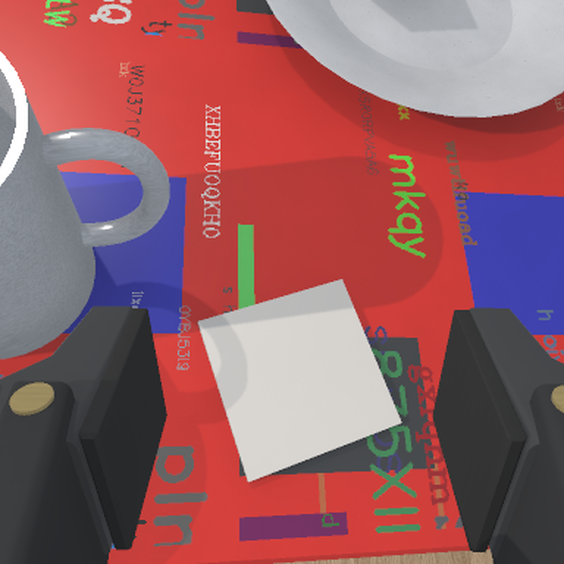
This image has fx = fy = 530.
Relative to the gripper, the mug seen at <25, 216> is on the left.
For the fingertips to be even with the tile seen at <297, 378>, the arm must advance 4.3 inches.
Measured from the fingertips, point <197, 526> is 6.1 inches away.
